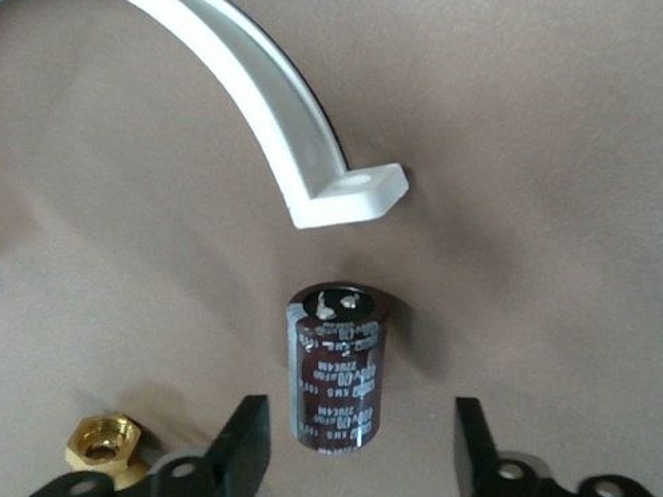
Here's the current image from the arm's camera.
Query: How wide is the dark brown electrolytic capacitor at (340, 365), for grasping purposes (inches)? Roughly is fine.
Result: The physical width of the dark brown electrolytic capacitor at (340, 365) comes out to 1 in.
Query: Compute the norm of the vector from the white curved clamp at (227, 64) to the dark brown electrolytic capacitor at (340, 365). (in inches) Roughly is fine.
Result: Taking depth into account, the white curved clamp at (227, 64) and the dark brown electrolytic capacitor at (340, 365) are 3 in apart.
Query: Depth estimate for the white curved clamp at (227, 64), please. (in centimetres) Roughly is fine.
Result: The white curved clamp at (227, 64) has a depth from the camera of 12 cm.
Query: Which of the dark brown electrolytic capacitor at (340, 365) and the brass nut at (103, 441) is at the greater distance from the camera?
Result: Given the dark brown electrolytic capacitor at (340, 365) and the brass nut at (103, 441), the farther one from the lens is the brass nut.
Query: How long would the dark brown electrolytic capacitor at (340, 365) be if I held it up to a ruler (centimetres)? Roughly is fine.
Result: Taking its longest dimension, the dark brown electrolytic capacitor at (340, 365) measures about 5 cm.
